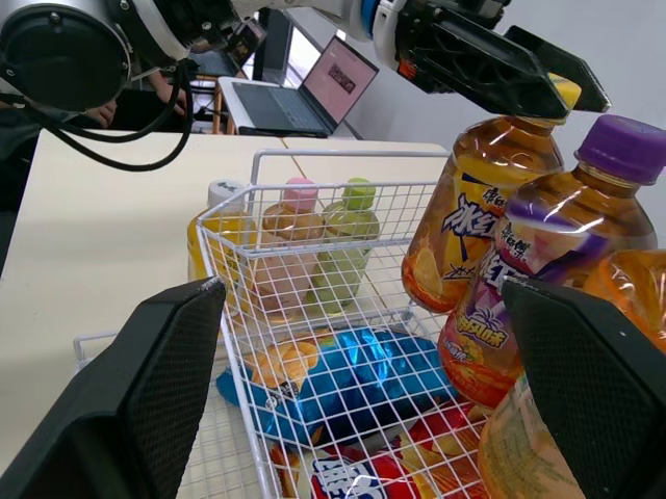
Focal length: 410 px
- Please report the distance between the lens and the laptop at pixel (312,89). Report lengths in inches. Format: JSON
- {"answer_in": 54.1}
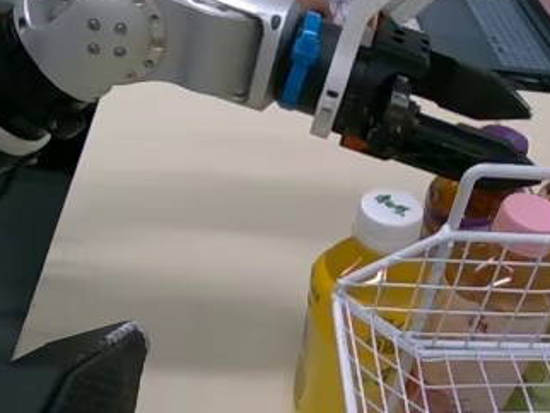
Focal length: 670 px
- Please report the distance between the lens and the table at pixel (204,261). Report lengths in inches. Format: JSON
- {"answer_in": 19.2}
